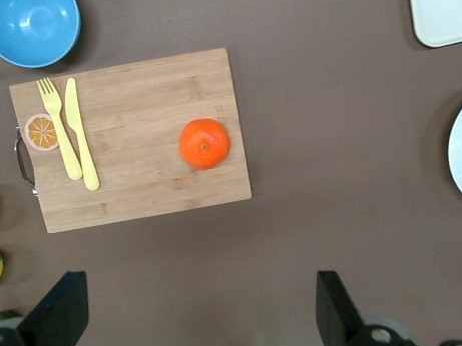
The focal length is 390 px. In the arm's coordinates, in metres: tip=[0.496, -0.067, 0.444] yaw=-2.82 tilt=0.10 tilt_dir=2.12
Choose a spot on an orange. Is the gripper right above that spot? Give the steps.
Orange: at (205, 143)
Going straight down, the gripper lands at: (214, 125)
Error right in the picture ≈ -0.011 m
Error up in the picture ≈ -0.022 m
Picture right, in the arm's axes = (cos(yaw), sin(yaw)) = (cos(-2.82), sin(-2.82)) = (-0.949, -0.316)
Picture up, in the arm's axes = (-sin(yaw), cos(yaw)) = (0.316, -0.949)
Move = error right × picture right + error up × picture up = -0.011 × (-0.949, -0.316) + (-0.022) × (0.316, -0.949) = (0.003, 0.024) m
Target = tip + move = (0.496, -0.067) + (0.003, 0.024) = (0.499, -0.043) m
Distance to move = √(0.003² + 0.024²) = 0.024 m
Lined up (within 0.02 m)? 0.024 ≥ 0.02, so no
